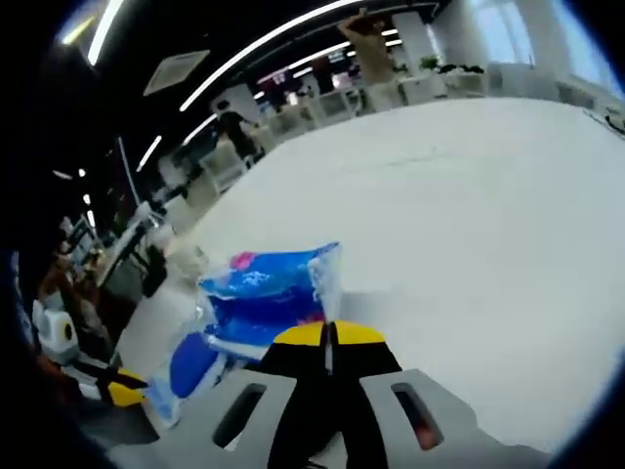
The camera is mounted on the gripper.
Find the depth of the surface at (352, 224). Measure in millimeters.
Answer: About 279 millimeters.
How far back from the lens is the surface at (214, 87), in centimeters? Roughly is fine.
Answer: I'd say 302 centimeters.
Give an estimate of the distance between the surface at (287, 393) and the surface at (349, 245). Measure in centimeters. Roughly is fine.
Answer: My estimate is 21 centimeters.
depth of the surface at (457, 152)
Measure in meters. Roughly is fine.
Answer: Around 0.31 meters.
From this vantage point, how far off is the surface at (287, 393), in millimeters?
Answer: Around 49 millimeters.
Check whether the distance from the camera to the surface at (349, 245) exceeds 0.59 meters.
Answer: No
